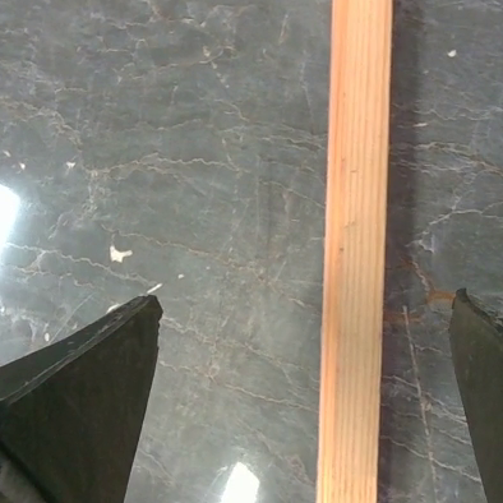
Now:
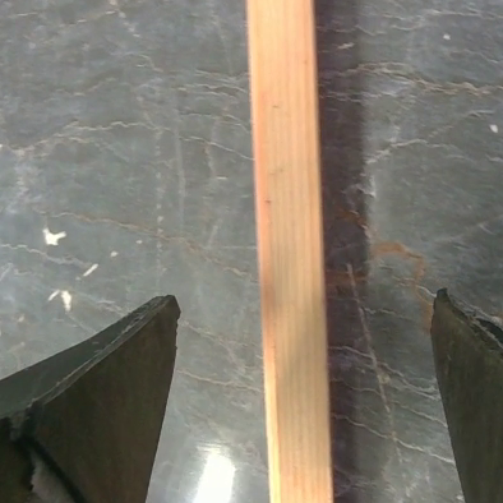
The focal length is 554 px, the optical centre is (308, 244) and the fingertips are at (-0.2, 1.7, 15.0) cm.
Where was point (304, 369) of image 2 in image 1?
[360, 391]
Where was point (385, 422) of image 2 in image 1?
[423, 444]
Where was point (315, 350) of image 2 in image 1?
[371, 375]
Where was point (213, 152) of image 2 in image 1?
[290, 197]
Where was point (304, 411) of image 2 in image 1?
[358, 427]
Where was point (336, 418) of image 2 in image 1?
[381, 437]
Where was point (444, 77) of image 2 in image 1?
[502, 162]
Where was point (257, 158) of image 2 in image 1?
[329, 207]
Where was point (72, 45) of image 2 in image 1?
[161, 84]
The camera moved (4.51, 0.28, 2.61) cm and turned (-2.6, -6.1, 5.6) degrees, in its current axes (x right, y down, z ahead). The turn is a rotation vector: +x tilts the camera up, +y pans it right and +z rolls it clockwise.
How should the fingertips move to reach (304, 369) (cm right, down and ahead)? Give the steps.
Same point in image 1: (360, 391)
Lens distortion: small
Without the rotation = (360, 391) rotated by (2.6, 6.1, -5.6) degrees = (432, 358)
Disparity in x = 432 - 304 = 128 px
Pixels from centre = 432 - 308 = 124 px
Depth = (focal length × move right - pixels from centre × move ahead) / disparity = (554 × 4.51 - 124 × 2.61) / 128 = (2498.54 - 323.64) / 128 = 2174.9 / 128 = 17.0 cm
Right of the camera = (x - centre x) × depth / focal length = (304 - 308) × 17.0 / 554 = -0.1 cm
Down from the camera = (y - centre y) × depth / focal length = (369 - 244) × 17.0 / 554 = 3.8 cm
From the fingertips = (right, down, depth) - fingertips = (-0.1, 3.8, 17.0) - (-0.2, 1.7, 15.0) = (0.1, 2.1, 2.0) cm
Between the fingers? no
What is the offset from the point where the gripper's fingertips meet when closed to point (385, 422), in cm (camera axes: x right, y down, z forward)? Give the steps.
Same point in image 1: (423, 444)
Lens distortion: small
Without the rotation = (423, 444) rotated by (2.6, 6.1, -5.6) degrees = (502, 406)
Disparity in x = 502 - 385 = 117 px
Pixels from centre = 502 - 308 = 194 px
Depth = (focal length × move right - pixels from centre × move ahead) / disparity = (554 × 4.51 - 194 × 2.61) / 117 = (2498.54 - 506.34) / 117 = 1992.2 / 117 = 17.0 cm
Right of the camera = (x - centre x) × depth / focal length = (385 - 308) × 17.0 / 554 = 2.4 cm
Down from the camera = (y - centre y) × depth / focal length = (422 - 244) × 17.0 / 554 = 5.5 cm
From the fingertips = (right, down, depth) - fingertips = (2.4, 5.5, 17.0) - (-0.2, 1.7, 15.0) = (2.6, 3.8, 2.0) cm
Between the fingers? no
